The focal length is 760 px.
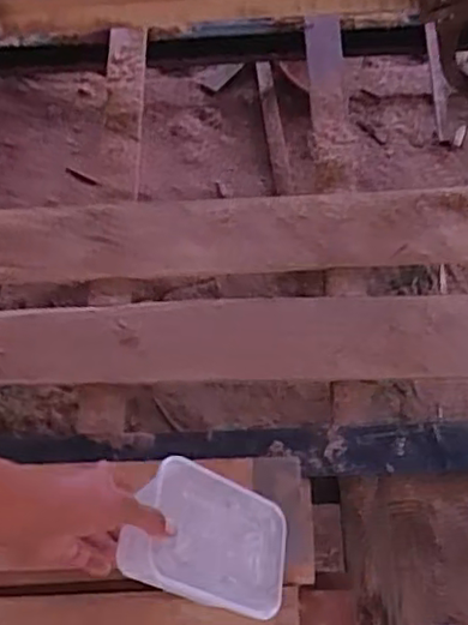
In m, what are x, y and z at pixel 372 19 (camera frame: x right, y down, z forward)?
(0.388, -0.815, 2.141)

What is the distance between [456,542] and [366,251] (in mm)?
1133

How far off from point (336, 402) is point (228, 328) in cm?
30.0

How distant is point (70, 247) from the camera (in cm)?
176.8

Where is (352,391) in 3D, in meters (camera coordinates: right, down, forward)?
(0.238, 0.160, 1.516)

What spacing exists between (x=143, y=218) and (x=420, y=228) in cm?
64.1

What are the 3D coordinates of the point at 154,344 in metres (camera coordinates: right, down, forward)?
(-0.169, 0.070, 1.620)

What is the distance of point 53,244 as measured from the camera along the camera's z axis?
176.7 centimetres

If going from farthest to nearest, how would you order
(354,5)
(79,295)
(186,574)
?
(79,295), (354,5), (186,574)

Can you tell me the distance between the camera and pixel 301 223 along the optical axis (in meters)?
1.710

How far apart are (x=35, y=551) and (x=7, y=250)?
72.1 centimetres

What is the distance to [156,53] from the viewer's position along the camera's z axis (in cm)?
226.6

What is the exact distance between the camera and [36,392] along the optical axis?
2.564 m

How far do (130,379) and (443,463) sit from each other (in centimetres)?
64.6

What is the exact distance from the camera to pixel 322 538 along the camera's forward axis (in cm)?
245.3

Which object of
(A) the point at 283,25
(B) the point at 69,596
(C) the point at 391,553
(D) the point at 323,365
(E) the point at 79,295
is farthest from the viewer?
(C) the point at 391,553

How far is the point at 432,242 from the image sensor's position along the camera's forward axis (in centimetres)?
174.5

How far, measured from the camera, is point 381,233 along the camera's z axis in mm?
1671

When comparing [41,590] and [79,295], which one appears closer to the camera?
[41,590]

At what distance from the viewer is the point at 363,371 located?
1516 mm

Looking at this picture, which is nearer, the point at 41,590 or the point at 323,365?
the point at 41,590

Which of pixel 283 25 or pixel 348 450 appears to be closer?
pixel 348 450

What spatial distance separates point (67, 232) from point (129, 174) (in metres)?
0.232
